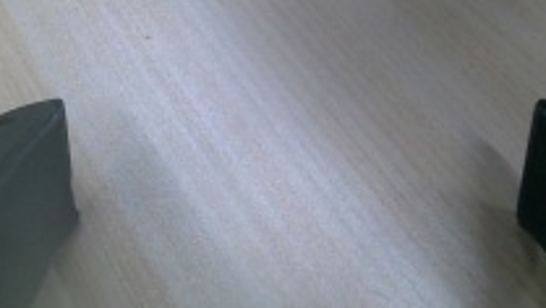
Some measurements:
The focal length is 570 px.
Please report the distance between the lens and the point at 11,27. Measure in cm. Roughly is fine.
12
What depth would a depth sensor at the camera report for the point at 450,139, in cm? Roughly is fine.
11
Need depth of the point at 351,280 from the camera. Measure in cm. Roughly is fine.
10
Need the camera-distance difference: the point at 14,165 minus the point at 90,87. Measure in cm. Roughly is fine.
-4
